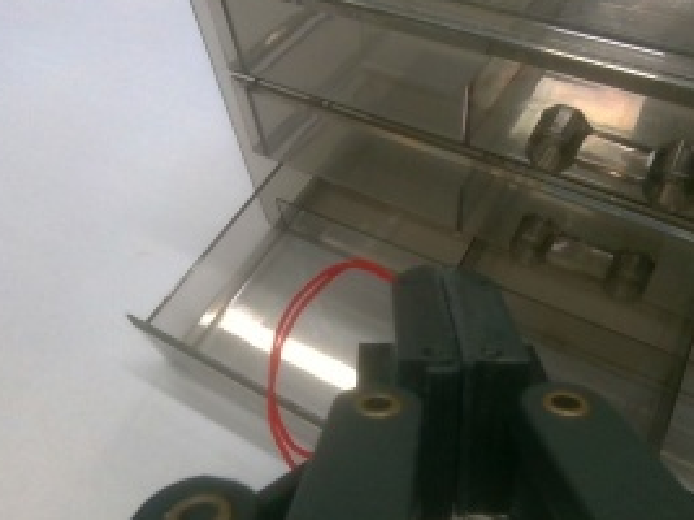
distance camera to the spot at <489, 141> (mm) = 138
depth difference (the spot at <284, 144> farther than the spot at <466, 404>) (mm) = 110
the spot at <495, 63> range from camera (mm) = 121
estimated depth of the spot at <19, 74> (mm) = 317
